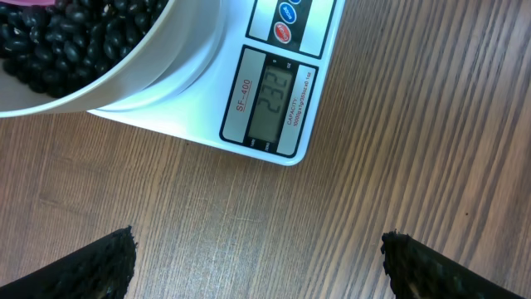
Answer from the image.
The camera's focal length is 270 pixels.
Give the horizontal offset in the image from the fingertips to the white bowl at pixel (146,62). -> Left 5.1 centimetres
Give the horizontal offset in the image from the fingertips to the display. -> Right 0.2 centimetres
Give the horizontal offset in the image from the fingertips to the small white rectangular scale at pixel (244,111). -> Left 1.5 centimetres
